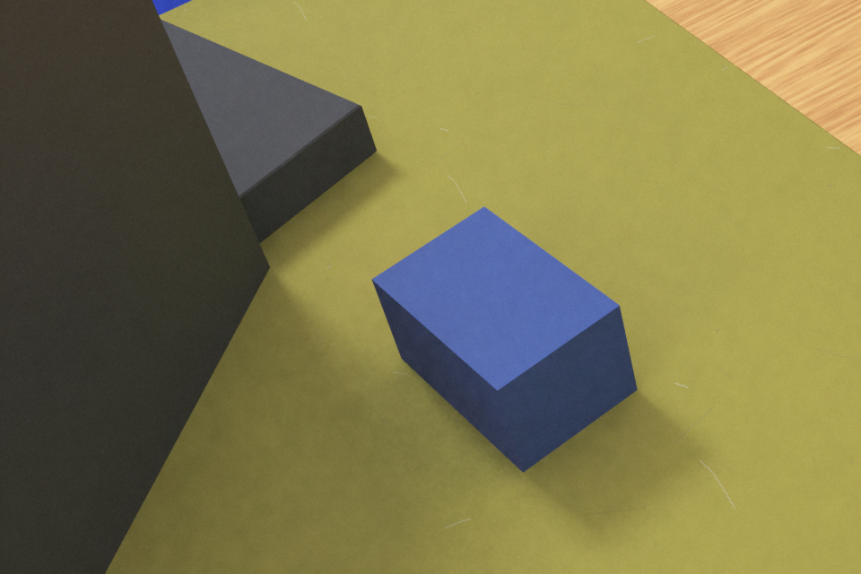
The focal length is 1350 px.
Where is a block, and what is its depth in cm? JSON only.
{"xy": [508, 335], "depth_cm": 42.0}
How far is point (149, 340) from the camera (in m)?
0.46
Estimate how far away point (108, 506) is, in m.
0.44
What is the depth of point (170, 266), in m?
0.47
